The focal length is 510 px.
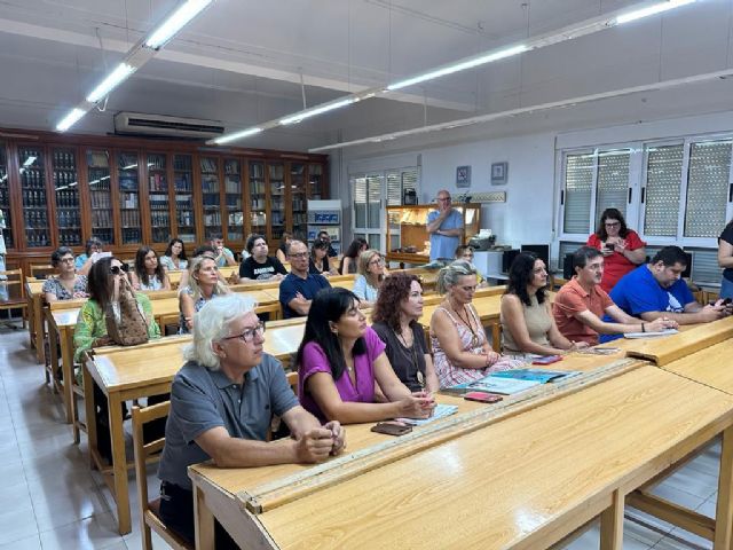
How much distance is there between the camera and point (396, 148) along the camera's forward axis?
9250mm

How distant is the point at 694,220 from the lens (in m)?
5.82

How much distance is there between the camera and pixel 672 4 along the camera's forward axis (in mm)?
2939

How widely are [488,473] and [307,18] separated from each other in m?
5.42

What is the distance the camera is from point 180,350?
9.06 ft

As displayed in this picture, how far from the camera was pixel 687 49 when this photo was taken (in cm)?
552

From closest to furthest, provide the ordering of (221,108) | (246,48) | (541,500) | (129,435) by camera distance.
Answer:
(541,500) → (129,435) → (246,48) → (221,108)

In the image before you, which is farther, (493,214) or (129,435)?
(493,214)

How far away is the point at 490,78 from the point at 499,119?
635 millimetres

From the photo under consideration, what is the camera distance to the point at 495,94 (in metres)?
7.49

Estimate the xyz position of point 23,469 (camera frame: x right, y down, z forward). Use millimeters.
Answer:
(-1966, 1113, 2916)

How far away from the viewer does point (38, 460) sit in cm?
303

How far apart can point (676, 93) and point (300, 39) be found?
4306mm

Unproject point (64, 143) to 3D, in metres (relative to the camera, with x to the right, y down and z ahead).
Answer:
(-4.59, -1.99, 7.73)

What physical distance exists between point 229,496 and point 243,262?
459 cm

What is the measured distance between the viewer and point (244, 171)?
9516mm

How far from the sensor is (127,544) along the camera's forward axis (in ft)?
7.34

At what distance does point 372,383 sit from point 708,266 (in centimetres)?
533

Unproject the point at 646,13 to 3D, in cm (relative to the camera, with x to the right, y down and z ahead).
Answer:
(173, -161, 314)

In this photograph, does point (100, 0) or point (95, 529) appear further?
point (100, 0)

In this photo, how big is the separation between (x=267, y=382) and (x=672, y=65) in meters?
6.09

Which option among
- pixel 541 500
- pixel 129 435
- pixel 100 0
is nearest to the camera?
pixel 541 500

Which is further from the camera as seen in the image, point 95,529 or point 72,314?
point 72,314
